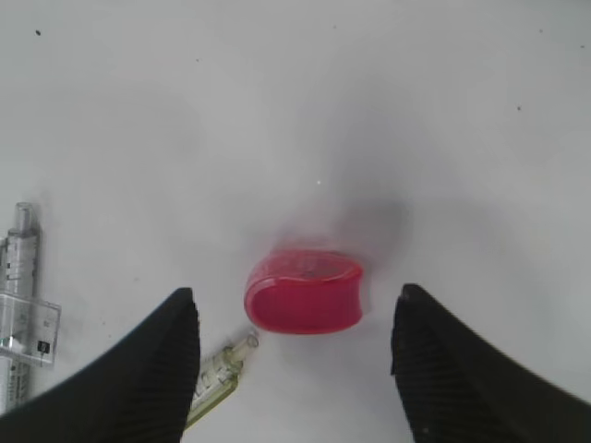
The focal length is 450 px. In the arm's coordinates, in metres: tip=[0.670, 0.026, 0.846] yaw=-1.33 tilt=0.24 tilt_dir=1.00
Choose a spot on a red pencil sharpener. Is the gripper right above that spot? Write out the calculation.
Red pencil sharpener: at (305, 293)
Going straight down, the gripper lands at: (314, 233)
Offset right in the picture ≈ 0.001 m
Offset up in the picture ≈ -0.009 m
Picture right, in the arm's axes = (cos(yaw), sin(yaw)) = (cos(-1.33), sin(-1.33)) = (0.238, -0.971)
Picture up, in the arm's axes = (-sin(yaw), cos(yaw)) = (0.971, 0.238)
Move = offset right * picture right + offset up * picture up = 0.001 * (0.238, -0.971) + (-0.009) * (0.971, 0.238) = (-0.009, -0.003) m
New position = tip + move = (0.670, 0.026) + (-0.009, -0.003) = (0.661, 0.023) m
Length of the move = sqrt((-0.009)^2 + (-0.003)^2) = 0.009 m
Lined up (within 0.02 m)? 0.009 < 0.02, so yes
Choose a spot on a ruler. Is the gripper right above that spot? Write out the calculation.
Ruler: at (24, 328)
Going straight down, the gripper lands at: (314, 233)
Offset right in the picture ≈ -0.118 m
Offset up in the picture ≈ -0.042 m
Picture right, in the arm's axes = (cos(yaw), sin(yaw)) = (cos(-1.33), sin(-1.33)) = (0.238, -0.971)
Picture up, in the arm's axes = (-sin(yaw), cos(yaw)) = (0.971, 0.238)
Move = offset right * picture right + offset up * picture up = -0.118 * (0.238, -0.971) + (-0.042) * (0.971, 0.238) = (-0.069, 0.105) m
New position = tip + move = (0.670, 0.026) + (-0.069, 0.105) = (0.601, 0.131) m
Length of the move = sqrt((-0.069)^2 + 0.105^2) = 0.126 m
Lined up (within 0.02 m)? 0.126 >= 0.02, so no
